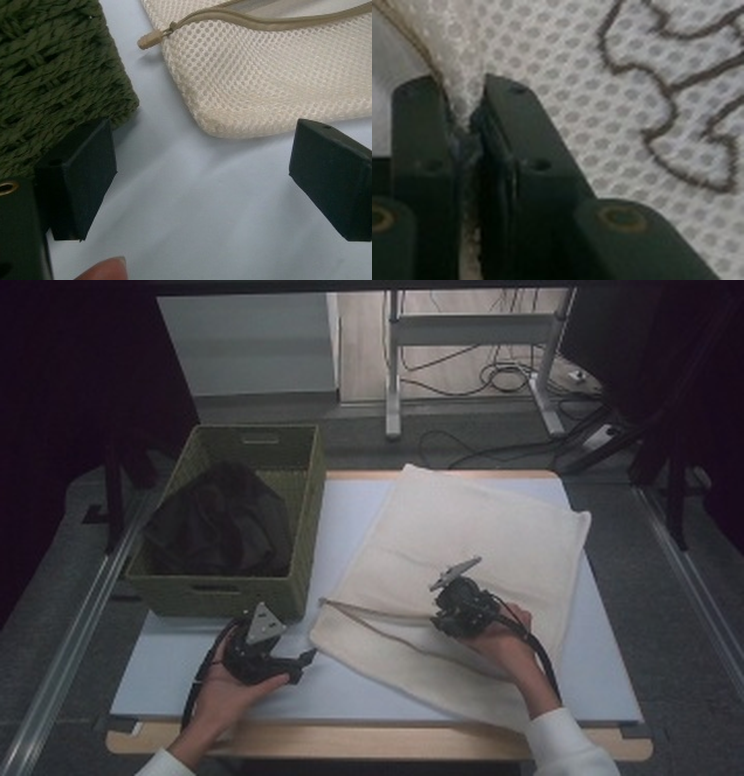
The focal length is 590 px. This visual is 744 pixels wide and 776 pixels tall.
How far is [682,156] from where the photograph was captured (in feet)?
0.433

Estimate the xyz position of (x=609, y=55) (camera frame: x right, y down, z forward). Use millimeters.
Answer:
(10, -18, 131)

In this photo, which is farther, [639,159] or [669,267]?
[639,159]

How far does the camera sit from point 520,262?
0.262ft

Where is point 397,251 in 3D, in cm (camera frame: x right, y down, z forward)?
(-1.8, 1.2, 6.5)

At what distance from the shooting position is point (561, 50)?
0.129 m

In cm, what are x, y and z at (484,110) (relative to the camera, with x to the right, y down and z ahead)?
(-1.2, -0.5, 9.5)

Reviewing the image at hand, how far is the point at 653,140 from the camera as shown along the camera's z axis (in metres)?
0.131

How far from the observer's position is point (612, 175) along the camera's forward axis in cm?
12.7

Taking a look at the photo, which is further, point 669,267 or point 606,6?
point 606,6

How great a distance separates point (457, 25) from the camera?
0.321 ft

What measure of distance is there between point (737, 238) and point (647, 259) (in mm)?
69

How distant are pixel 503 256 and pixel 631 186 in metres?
0.052

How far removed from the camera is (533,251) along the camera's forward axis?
8.0 cm

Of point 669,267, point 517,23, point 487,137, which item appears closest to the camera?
point 669,267

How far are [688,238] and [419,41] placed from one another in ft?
0.221

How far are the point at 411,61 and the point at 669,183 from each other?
5.9 centimetres

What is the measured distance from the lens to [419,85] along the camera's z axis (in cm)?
9.7

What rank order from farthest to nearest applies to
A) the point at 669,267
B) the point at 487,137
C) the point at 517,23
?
the point at 517,23 → the point at 487,137 → the point at 669,267

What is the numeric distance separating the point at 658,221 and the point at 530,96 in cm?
3.1

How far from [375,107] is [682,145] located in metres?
0.065

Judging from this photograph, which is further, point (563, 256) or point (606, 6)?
point (606, 6)

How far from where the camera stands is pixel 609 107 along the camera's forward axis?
0.130m
